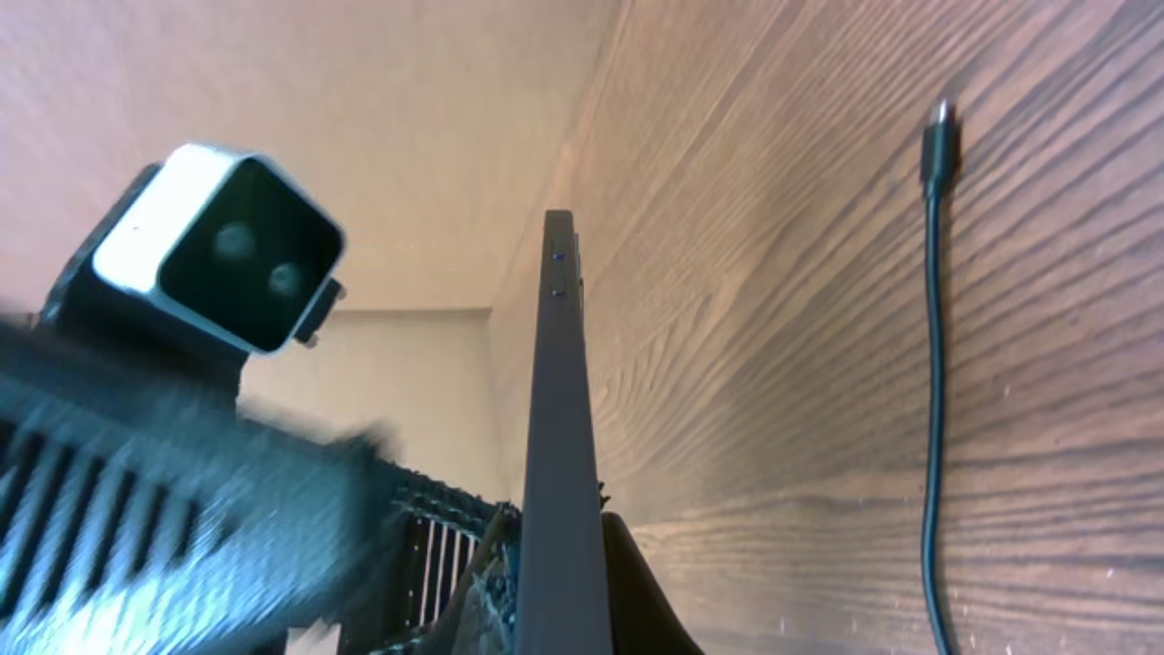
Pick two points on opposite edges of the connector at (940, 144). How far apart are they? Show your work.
Physical size ≈ 3.4 cm
Endpoints: (936, 196), (944, 100)
Apparent size = √((944 − 936)² + (196 − 100)²) = 96 px
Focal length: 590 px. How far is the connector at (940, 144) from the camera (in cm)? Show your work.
Depth = focal length × physical size / apparent size = 590 × 3.4 / 96 = 20.9 cm
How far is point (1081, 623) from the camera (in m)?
0.18
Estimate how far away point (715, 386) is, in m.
0.36
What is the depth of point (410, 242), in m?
0.75
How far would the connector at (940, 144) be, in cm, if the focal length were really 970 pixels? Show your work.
Depth = focal length × physical size / apparent size = 970 × 3.4 / 96 = 34.4 cm
